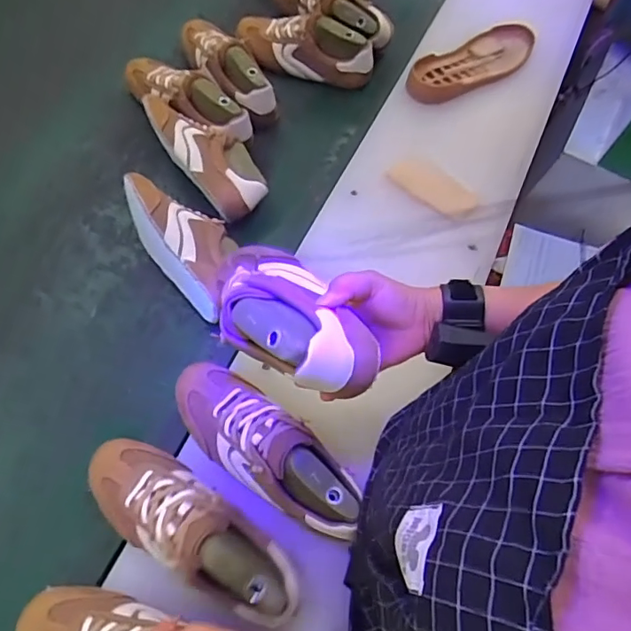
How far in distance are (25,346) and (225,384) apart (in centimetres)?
30.1

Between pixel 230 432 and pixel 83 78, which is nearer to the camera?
pixel 230 432

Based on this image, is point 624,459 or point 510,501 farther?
point 510,501

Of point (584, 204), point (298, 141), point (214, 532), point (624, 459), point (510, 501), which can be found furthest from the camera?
point (584, 204)

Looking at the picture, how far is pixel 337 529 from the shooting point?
49.9cm

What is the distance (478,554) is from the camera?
0.22 meters

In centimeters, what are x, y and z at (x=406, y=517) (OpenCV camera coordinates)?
(5.1, 11.2, 28.8)

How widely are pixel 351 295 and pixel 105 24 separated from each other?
4.237 ft

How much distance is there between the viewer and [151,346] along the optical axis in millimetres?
676

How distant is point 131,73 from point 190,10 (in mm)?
594

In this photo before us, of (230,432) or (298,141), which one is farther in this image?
(298,141)

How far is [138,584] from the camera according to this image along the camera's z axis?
1.834 ft

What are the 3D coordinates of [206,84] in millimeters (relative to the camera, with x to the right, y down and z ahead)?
(-166, -354, 793)

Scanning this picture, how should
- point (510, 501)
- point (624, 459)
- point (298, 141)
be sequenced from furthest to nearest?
1. point (298, 141)
2. point (510, 501)
3. point (624, 459)

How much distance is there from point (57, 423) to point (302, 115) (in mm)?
607

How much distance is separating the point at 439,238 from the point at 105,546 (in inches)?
22.15

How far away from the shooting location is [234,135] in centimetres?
79.2

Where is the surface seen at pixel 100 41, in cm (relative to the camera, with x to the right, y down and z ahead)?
(-56.3, -71.8, 135.5)

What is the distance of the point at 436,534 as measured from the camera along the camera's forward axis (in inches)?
9.89

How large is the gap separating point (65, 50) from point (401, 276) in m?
1.18

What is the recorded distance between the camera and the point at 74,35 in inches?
52.15

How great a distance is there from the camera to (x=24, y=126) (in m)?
1.35

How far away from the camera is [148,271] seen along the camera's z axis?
745 mm
